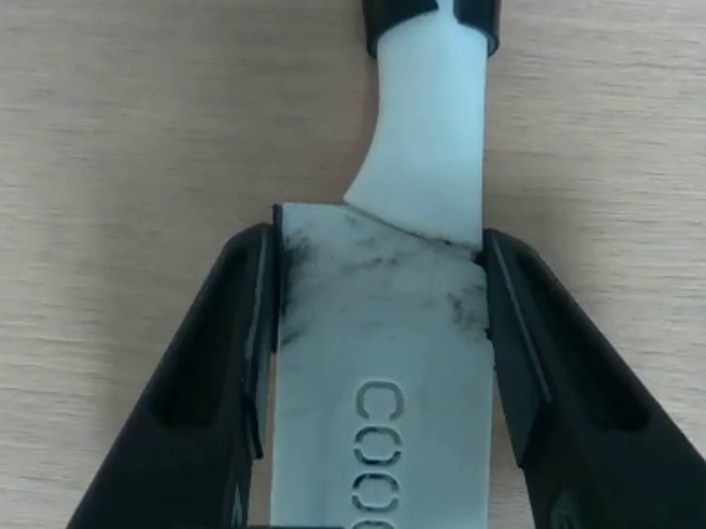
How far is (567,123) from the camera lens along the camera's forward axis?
15.0 centimetres

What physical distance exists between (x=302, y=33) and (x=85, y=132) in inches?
2.39

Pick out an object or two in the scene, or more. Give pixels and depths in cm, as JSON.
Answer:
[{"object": "blade", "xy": [383, 414], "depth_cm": 11.5}]

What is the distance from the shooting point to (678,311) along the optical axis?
152mm

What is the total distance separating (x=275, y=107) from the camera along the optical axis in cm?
14.9

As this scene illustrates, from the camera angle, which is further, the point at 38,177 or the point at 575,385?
the point at 38,177

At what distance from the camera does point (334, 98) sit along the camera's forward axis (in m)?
0.148

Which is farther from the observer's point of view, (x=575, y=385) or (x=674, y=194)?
(x=674, y=194)

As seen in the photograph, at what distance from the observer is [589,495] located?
7.6cm

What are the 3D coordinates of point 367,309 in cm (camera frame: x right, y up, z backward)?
(0.3, -0.9, -11.8)

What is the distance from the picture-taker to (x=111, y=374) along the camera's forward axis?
0.463 ft

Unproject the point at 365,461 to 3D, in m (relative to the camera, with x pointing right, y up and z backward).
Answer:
(0.002, -0.038, -0.115)

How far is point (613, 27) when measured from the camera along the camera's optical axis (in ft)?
0.491

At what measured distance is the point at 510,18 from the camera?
0.149m

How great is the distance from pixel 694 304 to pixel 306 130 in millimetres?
108

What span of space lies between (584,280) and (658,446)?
76 millimetres
